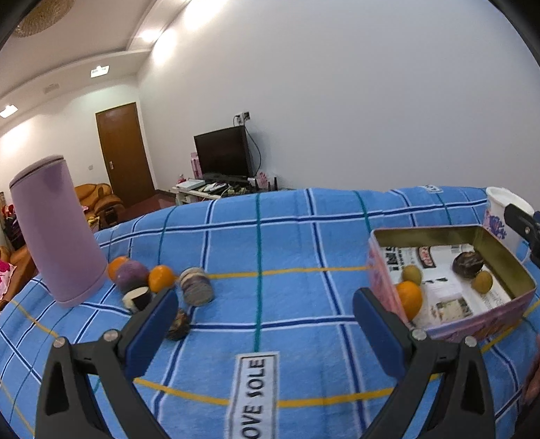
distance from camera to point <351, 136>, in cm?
117.0 cm.
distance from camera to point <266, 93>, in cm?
144.6 cm.
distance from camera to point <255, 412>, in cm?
10.5 cm.
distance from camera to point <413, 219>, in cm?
26.8 cm.
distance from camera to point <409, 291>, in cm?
15.4 cm.
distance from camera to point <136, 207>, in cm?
354.8 cm.
